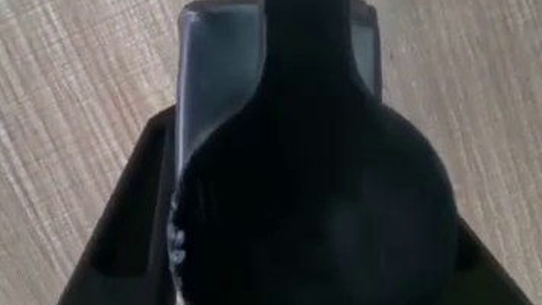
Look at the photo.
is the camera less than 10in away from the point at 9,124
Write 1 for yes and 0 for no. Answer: 1
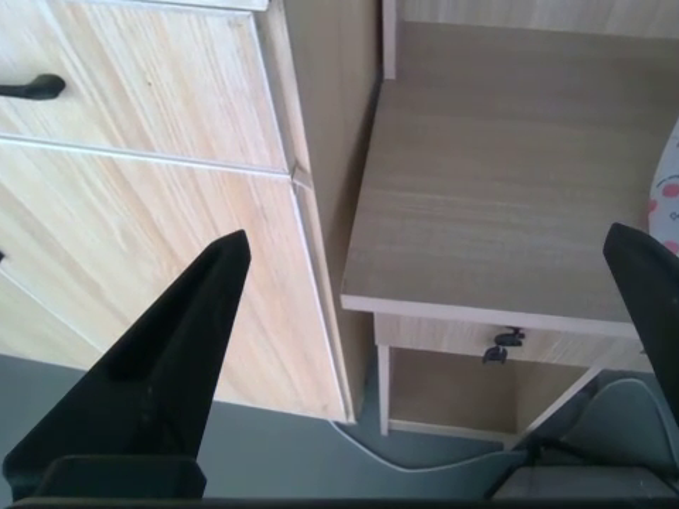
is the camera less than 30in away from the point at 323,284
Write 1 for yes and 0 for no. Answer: 1
